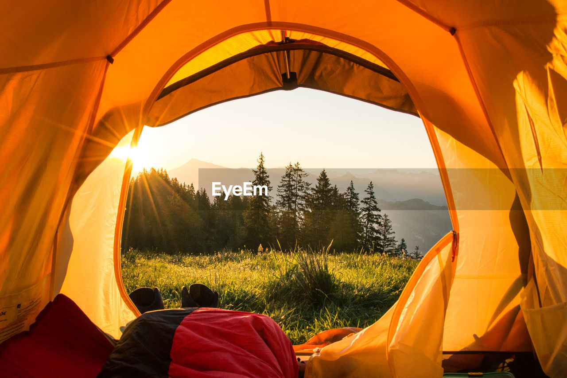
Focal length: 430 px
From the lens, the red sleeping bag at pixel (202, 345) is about 4.7 feet away.
